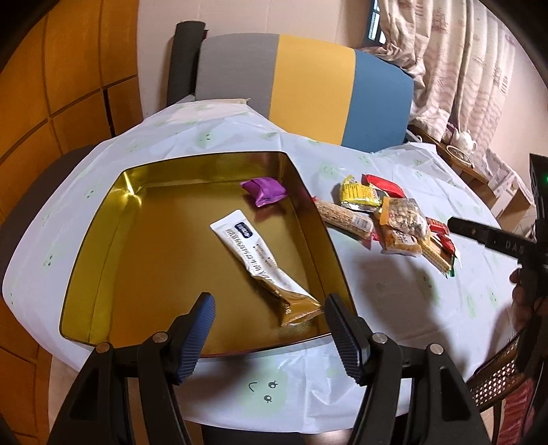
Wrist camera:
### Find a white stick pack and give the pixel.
(264, 264)

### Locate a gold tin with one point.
(99, 253)

